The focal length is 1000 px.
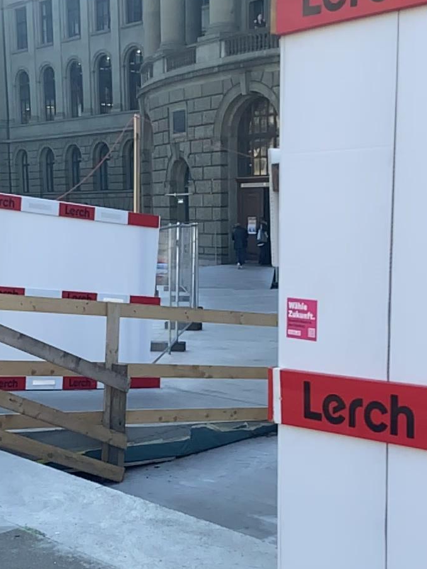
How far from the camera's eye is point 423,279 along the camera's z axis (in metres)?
2.31

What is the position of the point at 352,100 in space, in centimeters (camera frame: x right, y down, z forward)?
(33, -43, 243)

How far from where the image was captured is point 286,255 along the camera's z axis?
8.50ft

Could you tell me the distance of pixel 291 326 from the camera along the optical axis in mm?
2603

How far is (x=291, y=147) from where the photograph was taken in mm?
2541

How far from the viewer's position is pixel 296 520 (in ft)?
8.65

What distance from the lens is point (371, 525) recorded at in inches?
95.8

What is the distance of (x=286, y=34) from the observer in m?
2.54

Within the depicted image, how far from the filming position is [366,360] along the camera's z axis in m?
2.43

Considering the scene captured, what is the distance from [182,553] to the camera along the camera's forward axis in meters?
4.31
